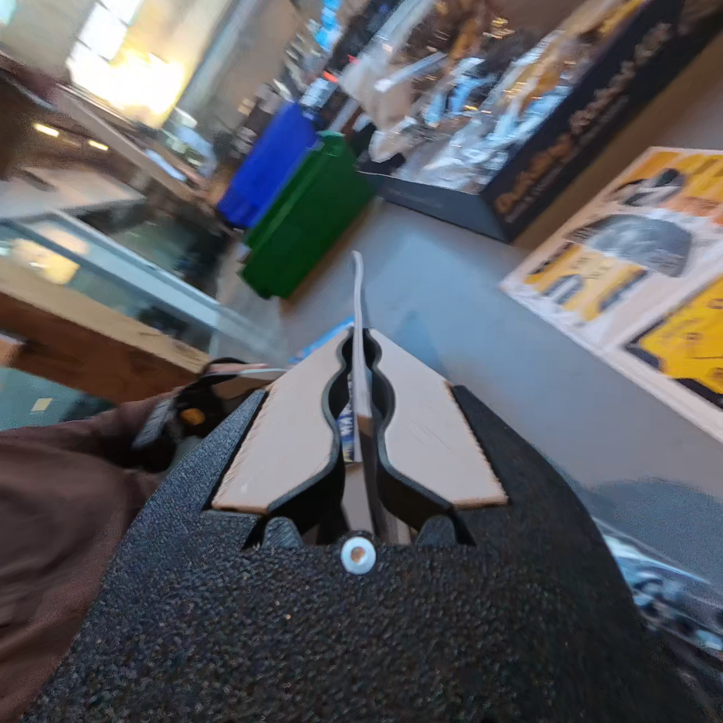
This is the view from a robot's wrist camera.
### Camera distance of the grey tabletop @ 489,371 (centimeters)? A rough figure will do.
21

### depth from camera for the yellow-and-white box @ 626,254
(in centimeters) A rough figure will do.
19

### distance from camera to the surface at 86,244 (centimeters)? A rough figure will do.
396

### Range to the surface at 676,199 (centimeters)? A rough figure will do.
18

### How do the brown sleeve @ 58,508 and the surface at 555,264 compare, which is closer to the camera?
surface at 555,264

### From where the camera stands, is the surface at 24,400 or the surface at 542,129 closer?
surface at 542,129

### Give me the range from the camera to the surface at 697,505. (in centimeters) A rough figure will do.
12

